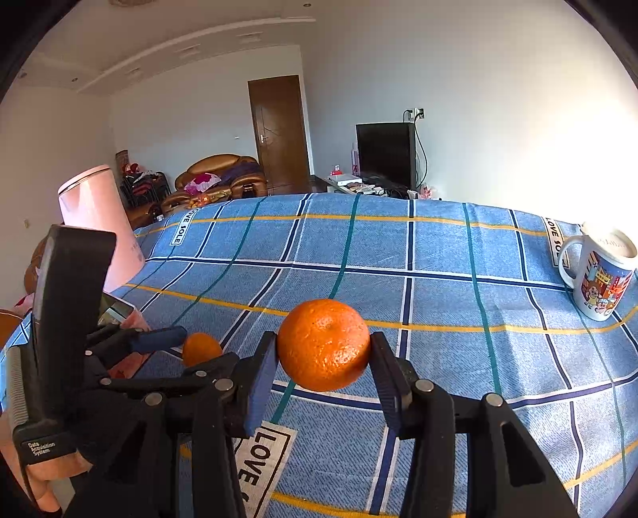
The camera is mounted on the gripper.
Measure the width of the dimpled mandarin near (322, 337) from the image. Use cm. Return JSON.
=> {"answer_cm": 4.2}
